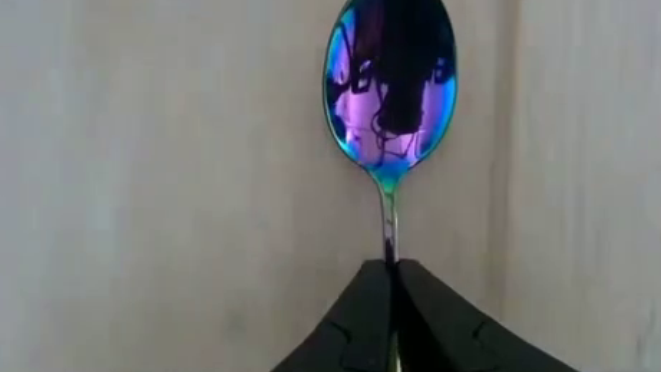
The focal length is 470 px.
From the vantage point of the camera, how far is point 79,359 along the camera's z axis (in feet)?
0.376

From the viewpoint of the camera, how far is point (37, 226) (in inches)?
4.63

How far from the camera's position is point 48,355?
0.376 feet

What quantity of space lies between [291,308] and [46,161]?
0.238 ft

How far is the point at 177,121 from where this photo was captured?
0.120 metres

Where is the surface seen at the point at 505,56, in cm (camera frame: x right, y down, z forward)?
(4.6, -3.4, 12.2)

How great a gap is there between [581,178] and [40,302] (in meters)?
0.141

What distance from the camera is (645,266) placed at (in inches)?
4.62

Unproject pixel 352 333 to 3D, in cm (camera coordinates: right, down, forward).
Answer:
(0.3, 2.2, 6.9)

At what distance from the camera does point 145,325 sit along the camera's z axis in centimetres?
11.5

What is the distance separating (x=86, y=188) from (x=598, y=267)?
0.435 ft

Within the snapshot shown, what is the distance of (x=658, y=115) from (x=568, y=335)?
0.063m

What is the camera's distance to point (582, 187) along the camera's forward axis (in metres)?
0.119

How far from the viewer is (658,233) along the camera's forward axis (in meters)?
0.118

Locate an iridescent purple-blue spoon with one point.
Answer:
(390,68)
